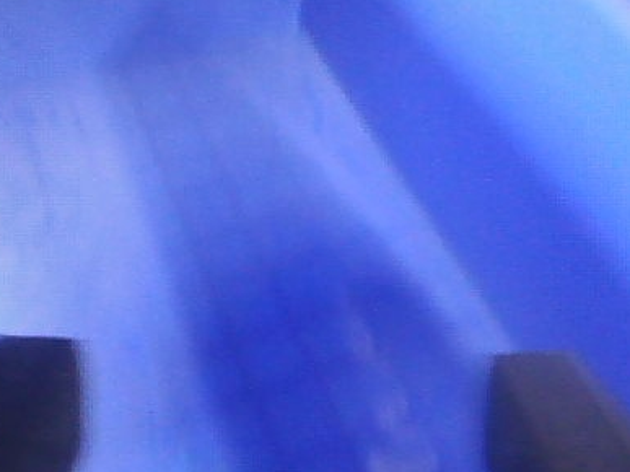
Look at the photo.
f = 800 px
If you measured from the camera, would the spot at (565, 453) or the spot at (458, 31) be closer? Answer: the spot at (565, 453)
Checking: how far is the spot at (297, 192) from my camera right now? Answer: 0.435 m
Is the camera closer to the spot at (210, 406) than to the spot at (165, 30)? Write 1 for yes and 0 for no. Answer: 1
does the spot at (259, 336) sit further than 0.5 m away from the lens
Write 1 for yes and 0 for no. Answer: 0
Estimate depth: the spot at (573, 119). Answer: 0.288 m
how far the spot at (259, 336) from the spot at (565, 453) Answer: 0.289 m
Estimate the real-world distance between the spot at (573, 119) and the spot at (297, 192). Answer: 0.179 m
